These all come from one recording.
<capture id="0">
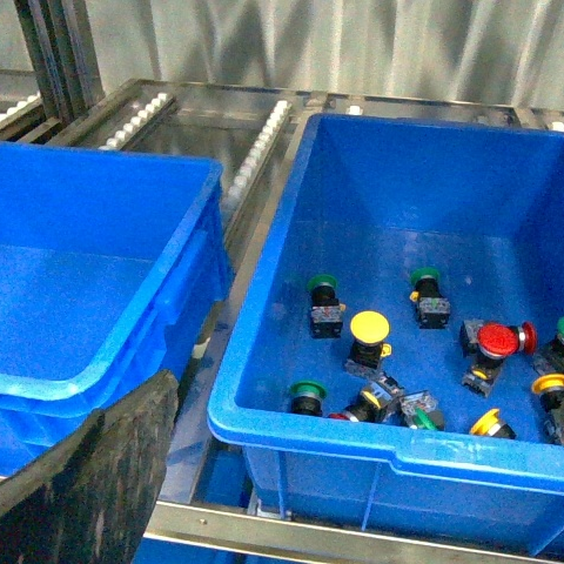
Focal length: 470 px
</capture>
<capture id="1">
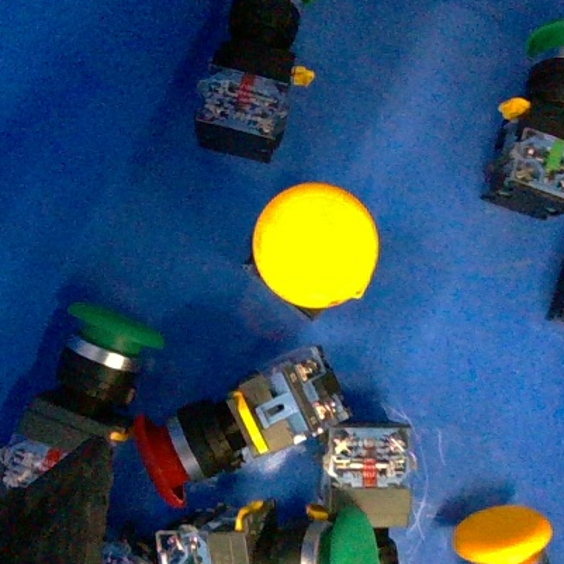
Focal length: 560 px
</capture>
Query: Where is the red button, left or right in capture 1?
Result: left
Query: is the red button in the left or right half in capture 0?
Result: right
